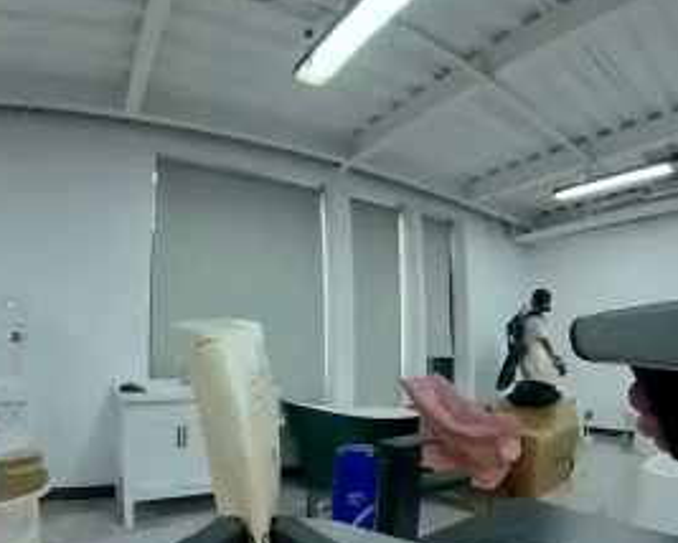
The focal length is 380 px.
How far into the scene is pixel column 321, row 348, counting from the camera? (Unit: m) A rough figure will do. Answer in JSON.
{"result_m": 3.31}

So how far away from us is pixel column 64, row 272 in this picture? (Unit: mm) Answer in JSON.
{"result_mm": 2134}

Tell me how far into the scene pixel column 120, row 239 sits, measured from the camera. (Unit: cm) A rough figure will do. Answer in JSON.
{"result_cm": 241}

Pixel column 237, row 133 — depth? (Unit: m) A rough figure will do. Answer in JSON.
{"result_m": 2.89}

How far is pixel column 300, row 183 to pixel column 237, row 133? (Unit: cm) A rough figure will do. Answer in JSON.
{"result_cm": 78}

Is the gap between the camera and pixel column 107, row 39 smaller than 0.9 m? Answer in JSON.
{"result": false}

